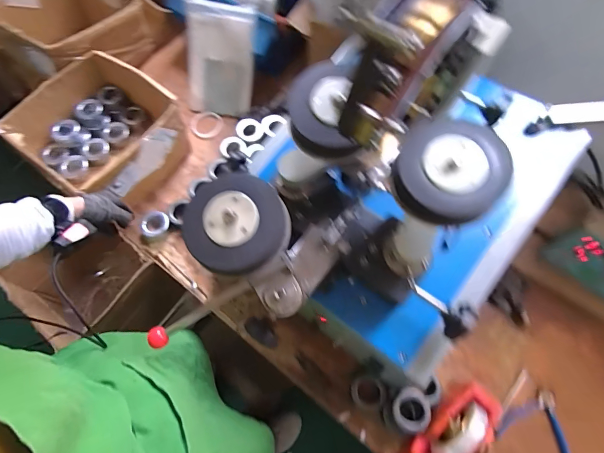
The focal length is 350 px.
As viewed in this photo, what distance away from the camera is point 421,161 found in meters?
0.45

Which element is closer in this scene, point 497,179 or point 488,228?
point 497,179

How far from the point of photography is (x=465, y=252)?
0.64m

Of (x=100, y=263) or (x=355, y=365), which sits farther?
(x=100, y=263)

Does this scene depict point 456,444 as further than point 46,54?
No

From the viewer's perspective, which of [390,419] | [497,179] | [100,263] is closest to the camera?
[497,179]

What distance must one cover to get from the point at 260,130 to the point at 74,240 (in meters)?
0.58

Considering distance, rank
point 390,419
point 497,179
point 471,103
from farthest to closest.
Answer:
point 390,419, point 471,103, point 497,179

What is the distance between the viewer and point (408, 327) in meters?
0.59

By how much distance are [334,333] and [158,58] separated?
97.1cm

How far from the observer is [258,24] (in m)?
0.88

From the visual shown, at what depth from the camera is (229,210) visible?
442mm

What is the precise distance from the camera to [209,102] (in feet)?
3.31

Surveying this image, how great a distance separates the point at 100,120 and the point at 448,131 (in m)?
0.89

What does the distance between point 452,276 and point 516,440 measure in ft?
1.23

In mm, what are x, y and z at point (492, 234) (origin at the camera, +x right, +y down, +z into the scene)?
(330, 15, 656)

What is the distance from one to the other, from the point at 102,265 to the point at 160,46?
28.52 inches

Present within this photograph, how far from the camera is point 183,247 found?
86.1cm

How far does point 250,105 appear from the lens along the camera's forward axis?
3.268 ft

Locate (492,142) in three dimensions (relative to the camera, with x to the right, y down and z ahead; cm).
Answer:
(22.7, -10.2, 45.1)

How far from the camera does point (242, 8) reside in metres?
0.87

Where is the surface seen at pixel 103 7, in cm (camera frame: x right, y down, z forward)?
(-59.5, -65.4, 100.8)

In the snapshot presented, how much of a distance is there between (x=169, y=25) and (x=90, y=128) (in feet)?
1.40
